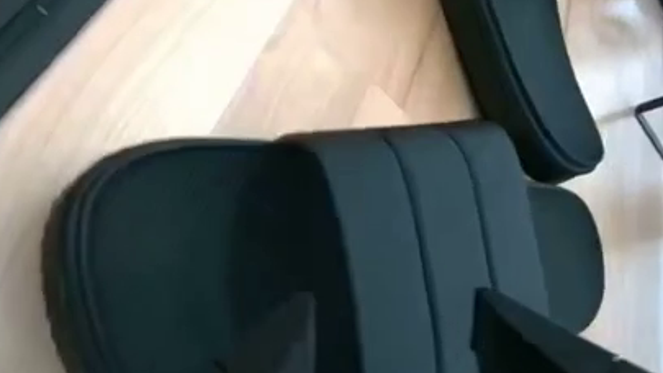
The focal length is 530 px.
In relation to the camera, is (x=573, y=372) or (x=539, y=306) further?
(x=539, y=306)

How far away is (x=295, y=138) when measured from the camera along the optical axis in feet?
0.47

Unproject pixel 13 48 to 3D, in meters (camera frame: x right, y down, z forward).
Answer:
(-0.084, -0.036, 0.143)

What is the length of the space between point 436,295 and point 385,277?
1.8 cm

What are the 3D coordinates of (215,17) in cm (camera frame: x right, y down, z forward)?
(-4.1, -6.0, 19.3)

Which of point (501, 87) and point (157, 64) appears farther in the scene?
point (501, 87)

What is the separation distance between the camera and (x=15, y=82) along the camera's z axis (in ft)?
0.46

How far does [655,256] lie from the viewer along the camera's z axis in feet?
1.48

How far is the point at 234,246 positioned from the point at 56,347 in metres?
0.05

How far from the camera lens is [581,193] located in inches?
14.90

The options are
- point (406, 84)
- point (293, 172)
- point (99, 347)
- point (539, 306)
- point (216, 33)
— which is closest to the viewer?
point (99, 347)

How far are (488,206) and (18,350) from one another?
0.14m

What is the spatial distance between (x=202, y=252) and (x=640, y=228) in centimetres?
42.8

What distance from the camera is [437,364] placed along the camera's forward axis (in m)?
0.14

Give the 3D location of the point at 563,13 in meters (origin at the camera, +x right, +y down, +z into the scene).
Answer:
(0.193, -0.143, 0.442)

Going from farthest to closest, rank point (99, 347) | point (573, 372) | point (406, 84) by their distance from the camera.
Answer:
1. point (406, 84)
2. point (99, 347)
3. point (573, 372)

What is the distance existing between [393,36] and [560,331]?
209 millimetres

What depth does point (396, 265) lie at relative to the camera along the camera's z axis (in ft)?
0.46

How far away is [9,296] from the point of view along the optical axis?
0.420ft

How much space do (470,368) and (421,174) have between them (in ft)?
0.19

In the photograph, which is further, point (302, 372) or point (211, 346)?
point (211, 346)

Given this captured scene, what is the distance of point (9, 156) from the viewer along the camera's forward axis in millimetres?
136

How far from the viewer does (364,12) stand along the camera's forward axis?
9.99 inches
